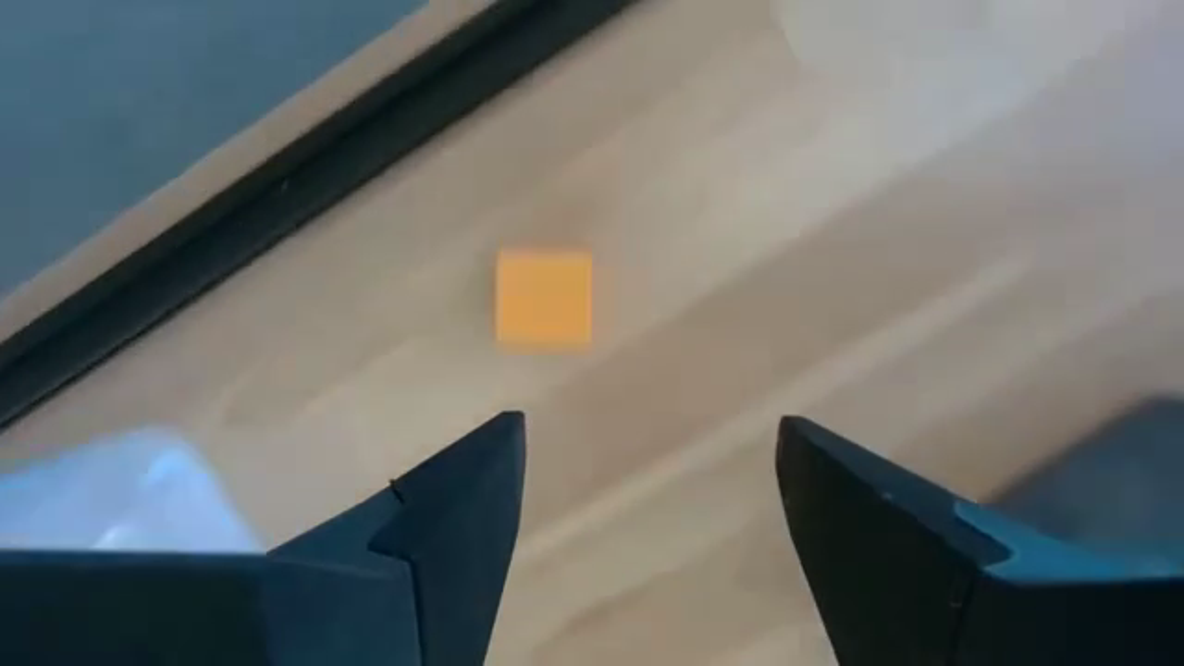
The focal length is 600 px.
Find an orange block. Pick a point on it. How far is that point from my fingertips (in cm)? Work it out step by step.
Where the fingertips would meet: pixel (652, 444), depth ≈ 11.0 cm
Orange block: pixel (544, 276), depth ≈ 20.2 cm
Ahead = object depth - fingertip depth = 20.2 - 11.0 = 9.2 cm
Right of the fingertips ≈ -2.8 cm
Down from the fingertips ≈ -4.0 cm
Distance = √(ahead² + right² + down²) = √(9.2² + (-2.8)² + (-4.0)²) = 10.4 cm
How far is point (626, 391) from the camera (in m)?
0.241
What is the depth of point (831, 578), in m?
0.085
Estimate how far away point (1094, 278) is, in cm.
23.6
